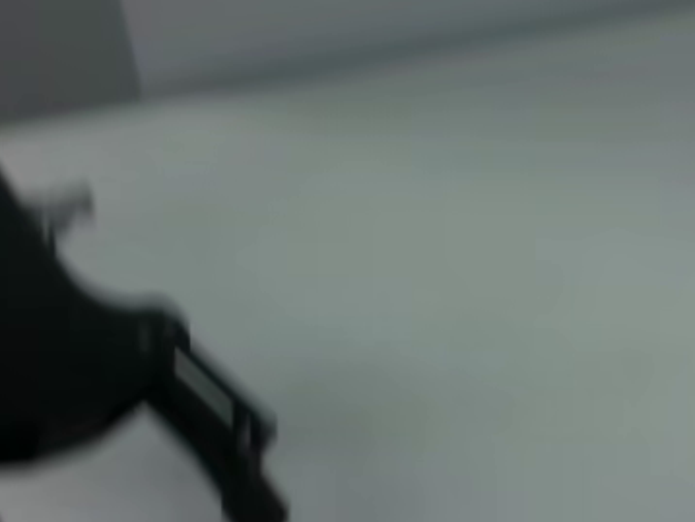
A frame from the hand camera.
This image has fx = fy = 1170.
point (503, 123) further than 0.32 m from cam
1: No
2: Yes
2
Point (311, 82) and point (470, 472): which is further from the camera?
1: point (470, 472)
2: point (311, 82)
2
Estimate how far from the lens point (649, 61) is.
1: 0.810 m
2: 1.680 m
1
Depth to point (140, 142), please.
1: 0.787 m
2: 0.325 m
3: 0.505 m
1
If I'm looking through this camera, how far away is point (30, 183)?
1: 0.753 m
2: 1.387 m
1
